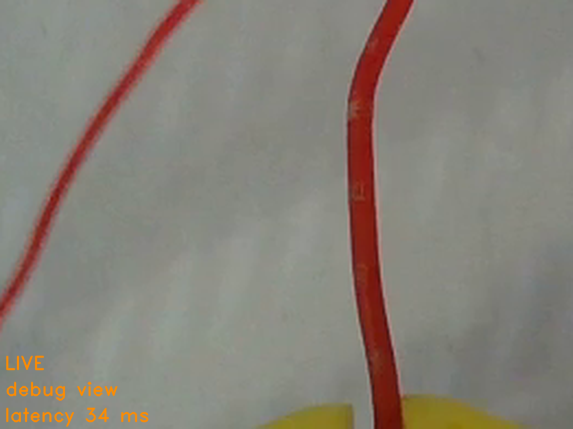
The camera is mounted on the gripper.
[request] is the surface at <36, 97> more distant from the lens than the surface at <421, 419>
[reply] yes
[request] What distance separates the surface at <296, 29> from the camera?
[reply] 190 mm
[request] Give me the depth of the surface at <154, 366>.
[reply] 195 mm
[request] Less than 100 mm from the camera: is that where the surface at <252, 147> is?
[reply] no
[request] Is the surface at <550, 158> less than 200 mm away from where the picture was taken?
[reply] yes
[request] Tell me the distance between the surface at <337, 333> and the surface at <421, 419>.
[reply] 97 mm
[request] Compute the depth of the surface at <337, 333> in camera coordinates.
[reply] 183 mm
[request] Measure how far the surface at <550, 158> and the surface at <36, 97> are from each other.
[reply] 121 mm
